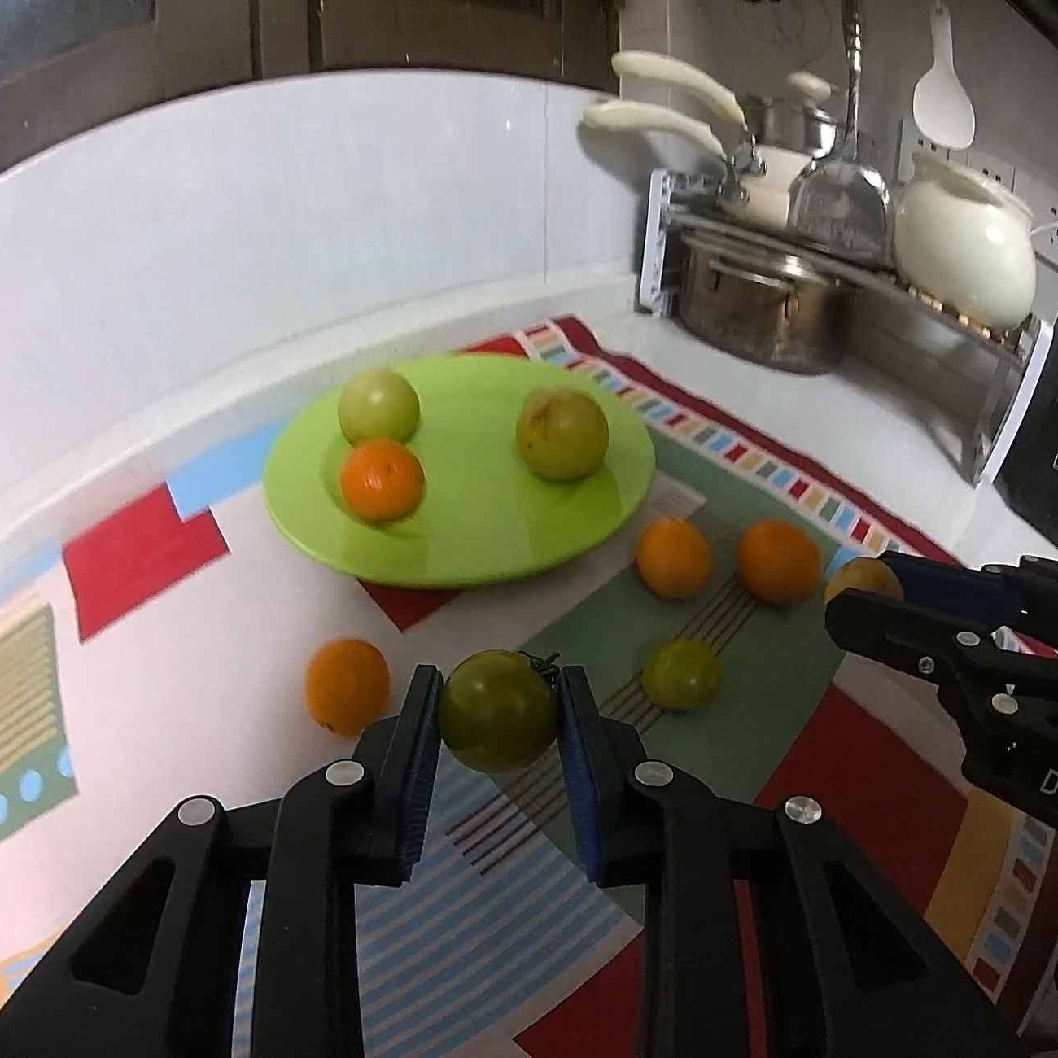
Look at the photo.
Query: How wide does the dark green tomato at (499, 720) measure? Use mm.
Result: 26 millimeters
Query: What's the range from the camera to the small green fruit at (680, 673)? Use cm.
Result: The depth is 16.4 centimeters.
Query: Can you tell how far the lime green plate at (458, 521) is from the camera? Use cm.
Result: The depth is 24.7 centimeters.
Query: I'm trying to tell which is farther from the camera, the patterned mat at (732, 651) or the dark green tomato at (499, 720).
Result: Farther: the patterned mat
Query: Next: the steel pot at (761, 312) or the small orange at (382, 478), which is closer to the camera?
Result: The closer one is the small orange.
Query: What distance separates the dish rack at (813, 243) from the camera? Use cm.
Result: Looks like 30.7 centimeters.
